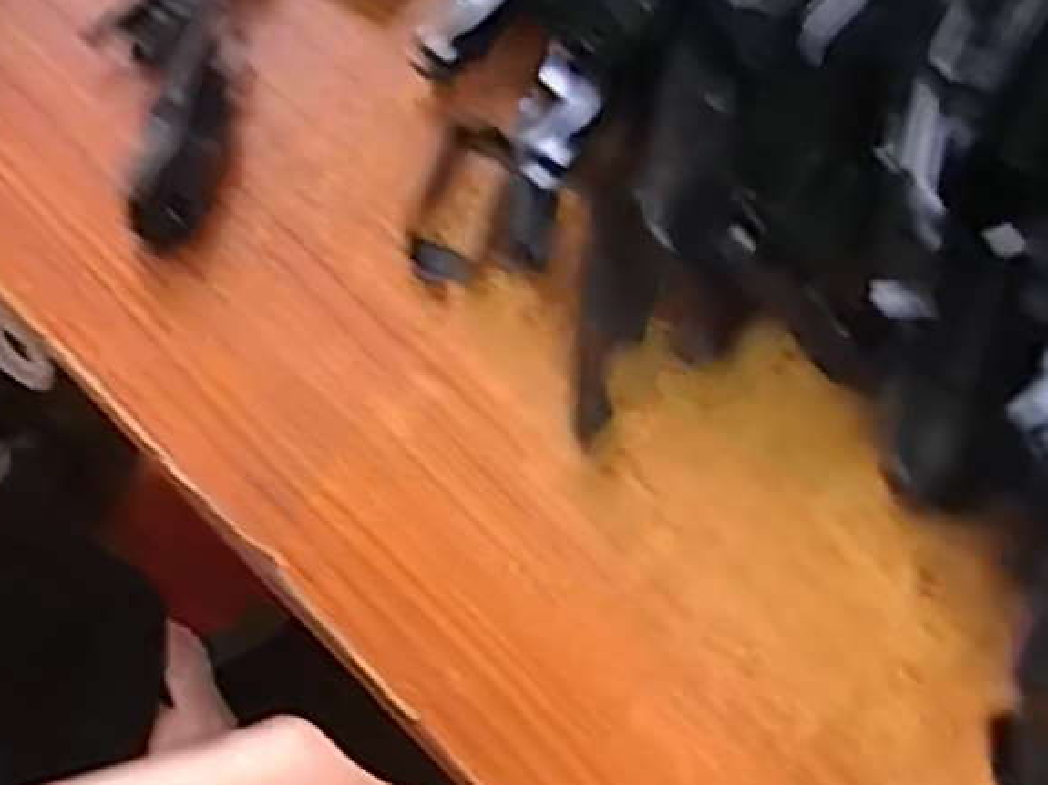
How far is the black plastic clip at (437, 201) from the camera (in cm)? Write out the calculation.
Endpoints: (488, 123), (438, 288)
Real span ≈ 4.8 cm
Span in the image = √((488 - 438)² + (288 - 123)²) = 172 px
Focal length ≈ 1280 px
Depth = focal length × real span / span in the image = 1280 × 4.8 / 172 = 35.7 cm
